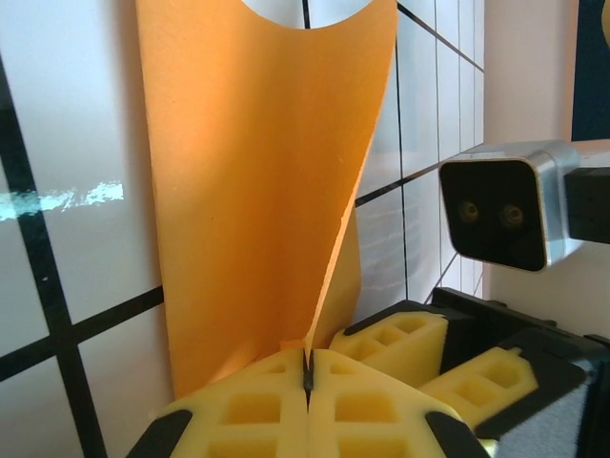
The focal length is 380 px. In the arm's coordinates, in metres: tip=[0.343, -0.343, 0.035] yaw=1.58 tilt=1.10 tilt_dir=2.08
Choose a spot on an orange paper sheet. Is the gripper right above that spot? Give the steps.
Orange paper sheet: at (263, 109)
Going straight down, the gripper lands at: (239, 352)
Offset right in the picture ~ 0.008 m
Offset up in the picture ~ 0.070 m
Picture right, in the arm's axes = (cos(yaw), sin(yaw)) = (cos(1.58), sin(1.58)) = (-0.009, 1.000)
Picture up, in the arm's axes = (-sin(yaw), cos(yaw)) = (-1.000, -0.009)
Move = offset right * picture right + offset up * picture up = 0.008 * (-0.009, 1.000) + 0.070 * (-1.000, -0.009) = (-0.070, 0.007) m
Goal = tip + move = (0.343, -0.343) + (-0.070, 0.007) = (0.273, -0.336) m
Length of the move = sqrt((-0.070)**2 + 0.007**2) = 0.070 m
Lined up (within 0.02 m)? 0.070 >= 0.02, so no
